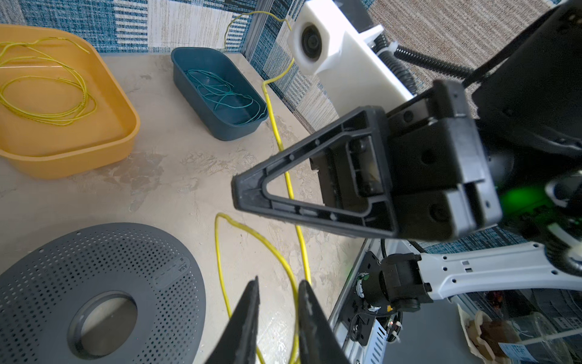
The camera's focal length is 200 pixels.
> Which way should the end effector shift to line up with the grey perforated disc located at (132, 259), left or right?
left
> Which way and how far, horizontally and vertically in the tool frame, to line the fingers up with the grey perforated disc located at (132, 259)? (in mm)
left: 174, down: 106
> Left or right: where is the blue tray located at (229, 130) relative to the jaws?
left
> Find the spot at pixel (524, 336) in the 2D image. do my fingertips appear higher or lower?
Higher
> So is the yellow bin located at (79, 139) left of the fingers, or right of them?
left
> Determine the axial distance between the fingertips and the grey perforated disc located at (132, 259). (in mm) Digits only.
117
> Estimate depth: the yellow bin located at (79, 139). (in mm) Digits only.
340
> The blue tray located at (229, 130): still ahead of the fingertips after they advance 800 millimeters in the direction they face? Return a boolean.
False
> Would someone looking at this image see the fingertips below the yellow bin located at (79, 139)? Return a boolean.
True
